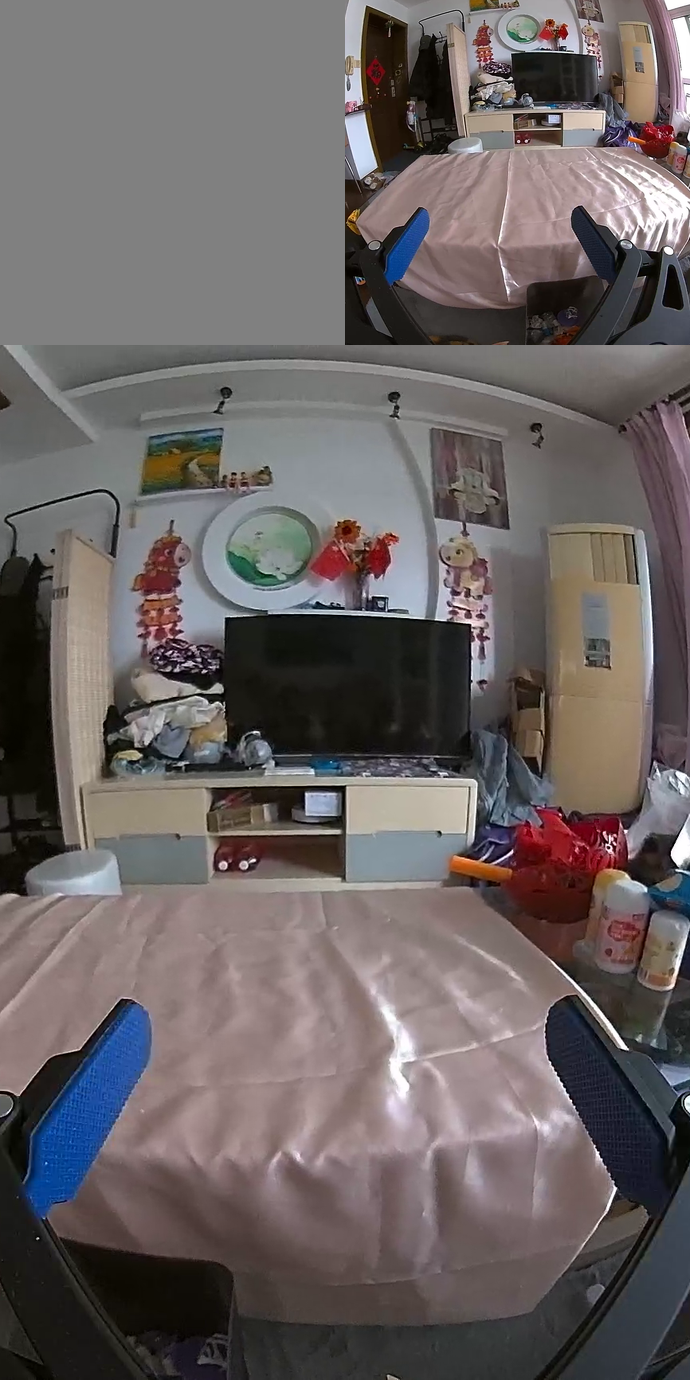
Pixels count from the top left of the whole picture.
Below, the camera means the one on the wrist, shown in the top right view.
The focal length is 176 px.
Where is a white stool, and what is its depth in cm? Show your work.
Pixel: (466, 145)
Edges: (448, 146), (482, 144)
Apparent size = sqrt((482 - 448)**2 + (146 - 144)**2) = 34 px
True size ~ 31.0 cm
Distance = focal length * true size / apparent size = 176 * 31.0 / 34 = 160.5 cm
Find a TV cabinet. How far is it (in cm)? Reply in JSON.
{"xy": [535, 126], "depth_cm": 180.7}
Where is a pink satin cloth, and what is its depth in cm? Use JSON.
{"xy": [529, 192], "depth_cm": 45.9}
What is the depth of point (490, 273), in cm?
31.6
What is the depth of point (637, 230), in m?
0.269
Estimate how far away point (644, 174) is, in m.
0.460
